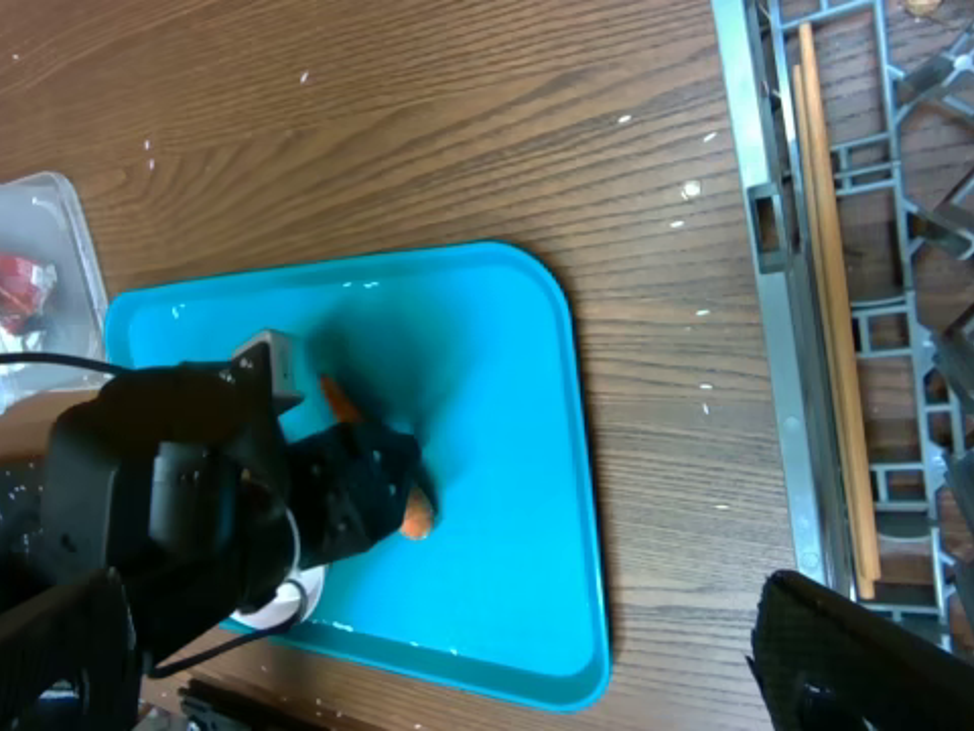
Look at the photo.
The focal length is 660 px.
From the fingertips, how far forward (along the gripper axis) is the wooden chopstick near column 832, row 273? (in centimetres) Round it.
19 centimetres

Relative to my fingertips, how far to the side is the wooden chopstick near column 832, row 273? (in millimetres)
right: 161 millimetres

